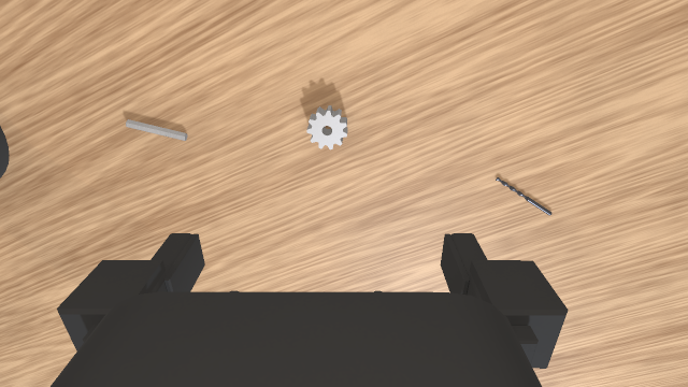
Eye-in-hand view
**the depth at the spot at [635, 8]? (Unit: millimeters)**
Its depth is about 208 millimeters.

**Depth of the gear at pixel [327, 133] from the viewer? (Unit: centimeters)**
24.1 centimeters.

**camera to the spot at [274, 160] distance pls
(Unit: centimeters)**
The camera is 26.2 centimeters from the spot at [274, 160].

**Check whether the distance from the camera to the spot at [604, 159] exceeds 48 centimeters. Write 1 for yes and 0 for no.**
0

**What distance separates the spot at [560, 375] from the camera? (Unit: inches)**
14.3 inches or so.

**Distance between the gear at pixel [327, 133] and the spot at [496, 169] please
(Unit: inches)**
About 4.7 inches apart.

